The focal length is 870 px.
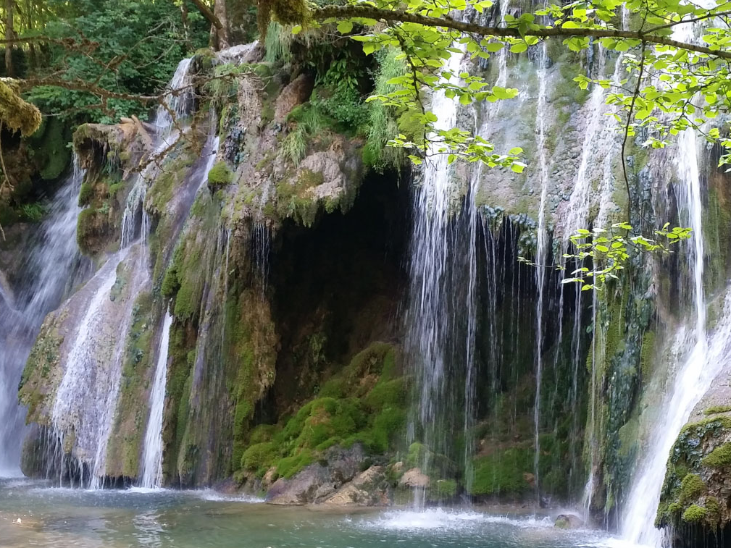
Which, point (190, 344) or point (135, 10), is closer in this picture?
point (190, 344)

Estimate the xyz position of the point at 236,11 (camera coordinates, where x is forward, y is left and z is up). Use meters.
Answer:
(21.44, 3.04, 6.29)

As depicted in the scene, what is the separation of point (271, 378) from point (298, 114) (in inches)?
167

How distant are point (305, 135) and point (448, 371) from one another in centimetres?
431

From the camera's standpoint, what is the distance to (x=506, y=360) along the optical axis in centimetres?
1278

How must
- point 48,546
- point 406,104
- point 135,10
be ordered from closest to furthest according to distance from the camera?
point 406,104
point 48,546
point 135,10

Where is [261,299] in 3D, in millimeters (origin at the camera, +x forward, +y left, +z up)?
(13999, 1623, -405)

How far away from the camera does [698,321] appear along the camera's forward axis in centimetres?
934

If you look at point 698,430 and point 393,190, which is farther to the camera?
point 393,190

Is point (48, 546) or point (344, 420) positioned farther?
point (344, 420)

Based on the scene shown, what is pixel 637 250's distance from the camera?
10.0 m

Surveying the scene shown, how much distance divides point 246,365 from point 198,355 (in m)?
0.76

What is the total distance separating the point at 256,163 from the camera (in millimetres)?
14249

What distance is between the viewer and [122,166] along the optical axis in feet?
57.2

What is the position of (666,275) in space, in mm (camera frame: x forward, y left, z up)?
(9819, -3484, -15)

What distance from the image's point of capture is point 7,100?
4.09 metres

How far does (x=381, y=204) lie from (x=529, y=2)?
3968 millimetres

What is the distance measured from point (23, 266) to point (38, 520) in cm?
1061

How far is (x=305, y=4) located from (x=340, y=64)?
10.5m

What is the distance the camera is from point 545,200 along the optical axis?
11172 mm

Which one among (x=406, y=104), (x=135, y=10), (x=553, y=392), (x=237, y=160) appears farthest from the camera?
(x=135, y=10)

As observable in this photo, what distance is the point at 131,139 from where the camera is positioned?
57.1ft

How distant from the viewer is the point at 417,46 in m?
4.47
